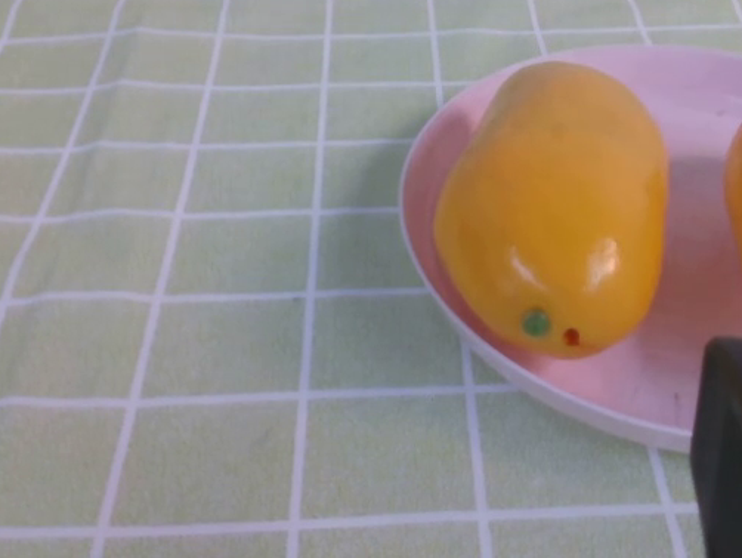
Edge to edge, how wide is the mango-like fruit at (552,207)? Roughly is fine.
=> The mango-like fruit at (552,207): about 6 centimeters.
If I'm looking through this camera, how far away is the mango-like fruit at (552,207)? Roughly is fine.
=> Maybe 23 centimeters.
